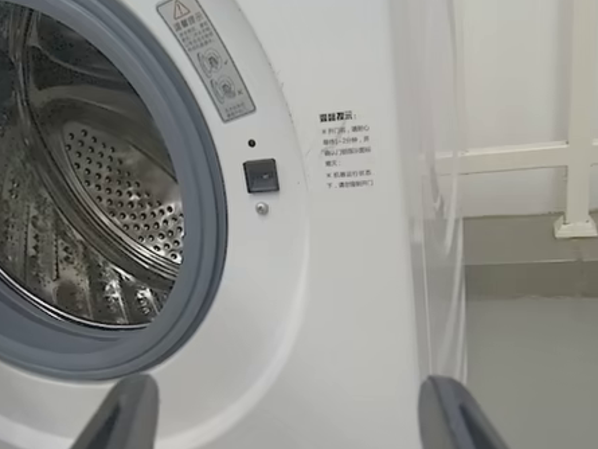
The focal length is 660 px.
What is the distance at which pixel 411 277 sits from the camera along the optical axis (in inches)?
15.61

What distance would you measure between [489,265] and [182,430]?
71.5cm

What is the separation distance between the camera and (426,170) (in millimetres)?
425

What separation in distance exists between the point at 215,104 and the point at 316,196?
84 millimetres

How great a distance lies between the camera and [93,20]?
40.0 cm

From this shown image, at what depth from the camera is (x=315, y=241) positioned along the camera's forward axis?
402 mm

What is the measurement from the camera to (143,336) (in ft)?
1.634

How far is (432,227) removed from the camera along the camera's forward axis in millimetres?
450

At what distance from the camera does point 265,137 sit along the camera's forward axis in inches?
15.92

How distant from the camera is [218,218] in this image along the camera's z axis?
43.5 cm

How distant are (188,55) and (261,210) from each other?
10.3 cm

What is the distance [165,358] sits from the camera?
50.0 cm

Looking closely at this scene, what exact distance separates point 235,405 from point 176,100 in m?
0.226

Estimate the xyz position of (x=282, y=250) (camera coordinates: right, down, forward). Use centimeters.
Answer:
(-1.1, 1.8, 42.9)

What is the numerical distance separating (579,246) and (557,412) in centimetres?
36.7

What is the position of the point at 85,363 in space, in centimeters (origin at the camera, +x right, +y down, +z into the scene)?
(-17.5, 11.5, 52.4)

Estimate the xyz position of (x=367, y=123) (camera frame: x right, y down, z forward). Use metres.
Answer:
(0.037, -0.054, 0.368)
